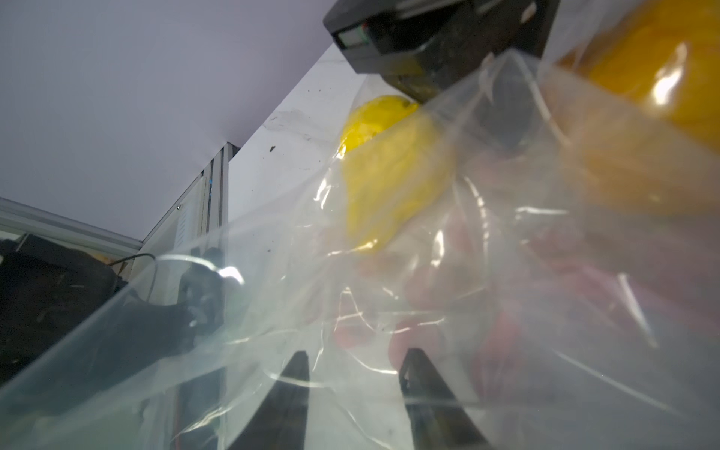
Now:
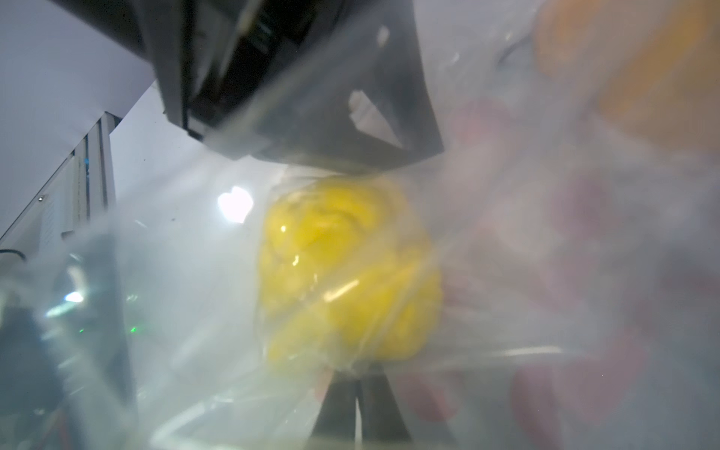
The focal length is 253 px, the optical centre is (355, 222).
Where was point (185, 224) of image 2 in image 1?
[279, 257]
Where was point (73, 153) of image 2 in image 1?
[202, 173]
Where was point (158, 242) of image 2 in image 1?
[257, 269]
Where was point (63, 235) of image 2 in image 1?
[190, 242]
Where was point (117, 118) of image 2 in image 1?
[236, 148]
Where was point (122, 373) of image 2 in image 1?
[220, 379]
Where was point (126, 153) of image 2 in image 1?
[239, 181]
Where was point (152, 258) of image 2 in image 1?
[251, 282]
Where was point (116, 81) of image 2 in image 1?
[237, 116]
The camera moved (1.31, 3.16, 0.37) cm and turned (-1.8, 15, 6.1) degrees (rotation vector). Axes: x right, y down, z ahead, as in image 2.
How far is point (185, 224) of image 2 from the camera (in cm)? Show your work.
Same point in image 1: (279, 257)
Lens distortion: small
Without the rotation = (279, 257) rotated by (1.8, -15, -6.1) degrees = (204, 265)
Disparity in y = 265 − 224 = 41 px
Pixels from centre = 265 − 222 = 43 px
Depth = (focal length × move down − pixels from centre × move ahead) ÷ disparity = (253 × 3.16 − 43 × 0.37) ÷ 41 = (799.48 − 15.91) ÷ 41 = 783.57 ÷ 41 = 19.1 cm
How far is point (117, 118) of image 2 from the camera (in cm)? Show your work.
Same point in image 1: (236, 148)
Lens distortion: small, but non-square pixels can throw off triangulation
Depth by eye ≈ 36.0 cm
